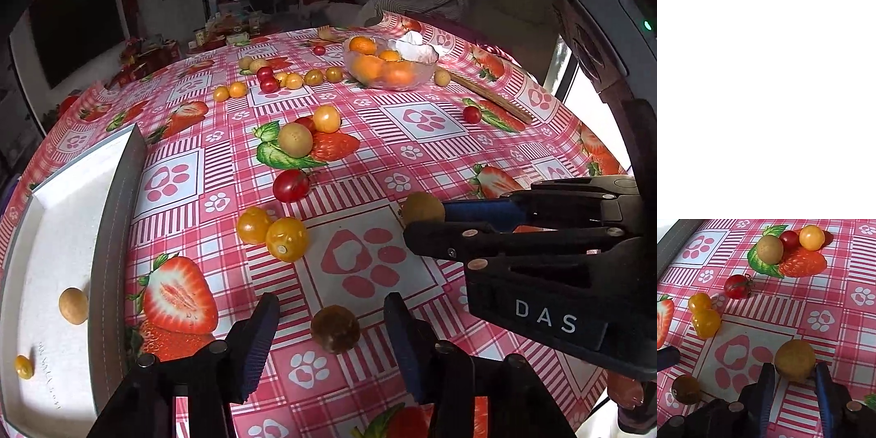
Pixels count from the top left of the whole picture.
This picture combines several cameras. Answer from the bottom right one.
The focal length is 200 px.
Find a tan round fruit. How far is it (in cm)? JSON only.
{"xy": [794, 361], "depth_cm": 11.2}
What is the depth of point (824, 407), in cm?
8.3
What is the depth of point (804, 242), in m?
0.178
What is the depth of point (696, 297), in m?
0.153
